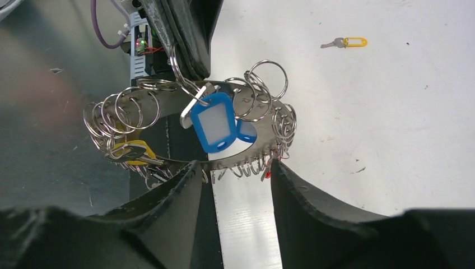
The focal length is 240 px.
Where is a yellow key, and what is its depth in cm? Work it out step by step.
Location: (350, 41)
Edges: (343, 42), (367, 42)
Size in the image = 367 − 343 = 24 px
Real size ≈ 4.9 cm
Depth = focal length × real size ÷ size in the image = 240 × 4.9 ÷ 24 = 49.0 cm
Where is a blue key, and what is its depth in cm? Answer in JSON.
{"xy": [212, 117], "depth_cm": 12.1}
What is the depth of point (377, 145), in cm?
38.4
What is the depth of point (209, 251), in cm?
33.3
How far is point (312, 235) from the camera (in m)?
0.066
